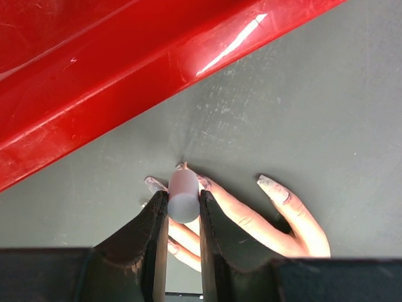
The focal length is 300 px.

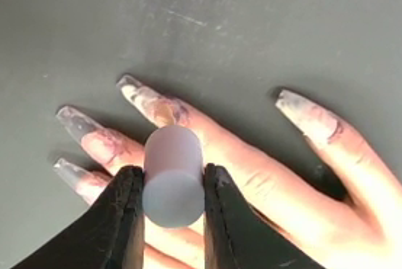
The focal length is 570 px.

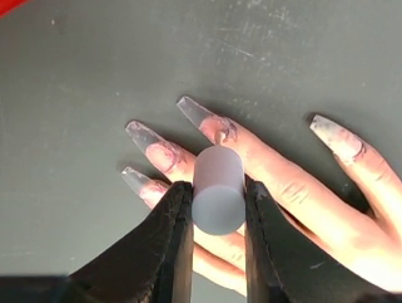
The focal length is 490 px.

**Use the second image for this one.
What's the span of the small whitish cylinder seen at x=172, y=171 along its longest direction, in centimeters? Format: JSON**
{"estimate_cm": 3}

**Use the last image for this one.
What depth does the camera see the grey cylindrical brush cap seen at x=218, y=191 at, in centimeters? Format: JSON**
{"estimate_cm": 13}

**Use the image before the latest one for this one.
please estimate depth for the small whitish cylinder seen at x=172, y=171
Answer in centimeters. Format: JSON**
{"estimate_cm": 13}

